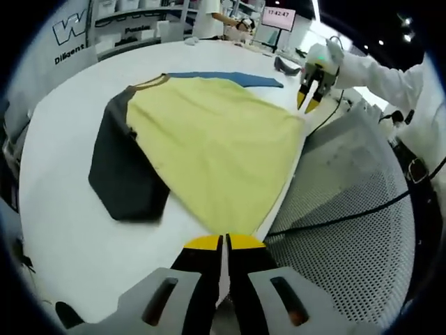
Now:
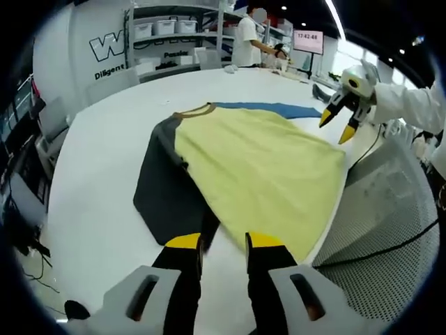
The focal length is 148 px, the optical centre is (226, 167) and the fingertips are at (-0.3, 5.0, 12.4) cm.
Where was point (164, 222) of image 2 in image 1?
[118, 196]
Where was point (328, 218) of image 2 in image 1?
[284, 183]
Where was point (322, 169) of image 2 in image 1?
[278, 135]
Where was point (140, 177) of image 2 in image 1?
[94, 154]
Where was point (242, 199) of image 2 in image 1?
[192, 165]
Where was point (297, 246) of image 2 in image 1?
[252, 211]
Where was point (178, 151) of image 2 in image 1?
[129, 122]
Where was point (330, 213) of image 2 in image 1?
[286, 177]
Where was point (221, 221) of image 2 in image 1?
[171, 189]
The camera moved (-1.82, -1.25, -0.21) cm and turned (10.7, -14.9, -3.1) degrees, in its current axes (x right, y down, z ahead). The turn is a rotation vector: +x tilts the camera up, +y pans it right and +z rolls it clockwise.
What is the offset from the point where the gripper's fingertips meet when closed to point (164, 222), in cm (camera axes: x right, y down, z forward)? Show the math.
Same point in image 1: (118, 196)
Lens distortion: too large to triangulate
Estimated depth: about 17.0 cm
Right of the camera: about -7.9 cm
Down from the camera: about 7.1 cm
From the fingertips = (right, down, depth) - fingertips = (-7.9, 7.1, 17.0) - (-0.3, 5.0, 12.4) = (-7.6, 2.1, 4.6) cm
Between the fingers? no
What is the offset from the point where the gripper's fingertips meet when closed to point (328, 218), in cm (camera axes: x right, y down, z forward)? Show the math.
Same point in image 1: (284, 183)
Lens distortion: too large to triangulate
Estimated depth: about 18.4 cm
Right of the camera: about 16.3 cm
Down from the camera: about 8.2 cm
From the fingertips = (right, down, depth) - fingertips = (16.3, 8.2, 18.4) - (-0.3, 5.0, 12.4) = (16.6, 3.2, 6.0) cm
Between the fingers? no
